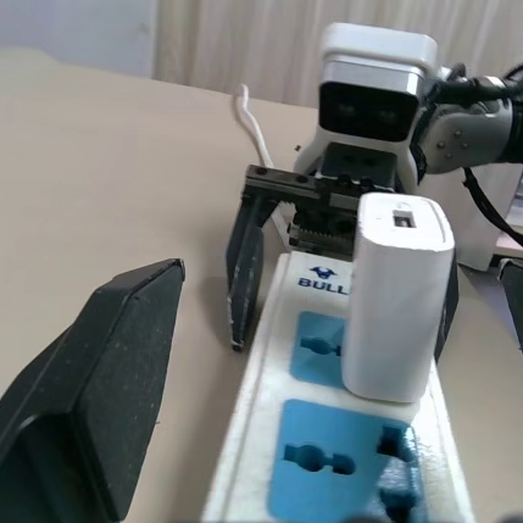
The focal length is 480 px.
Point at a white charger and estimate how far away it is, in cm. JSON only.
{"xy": [404, 250], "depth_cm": 11.2}
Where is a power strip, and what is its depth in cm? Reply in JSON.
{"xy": [316, 456], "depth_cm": 11.7}
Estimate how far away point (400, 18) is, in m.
1.12
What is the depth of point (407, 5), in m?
1.10
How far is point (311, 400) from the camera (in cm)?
12.8
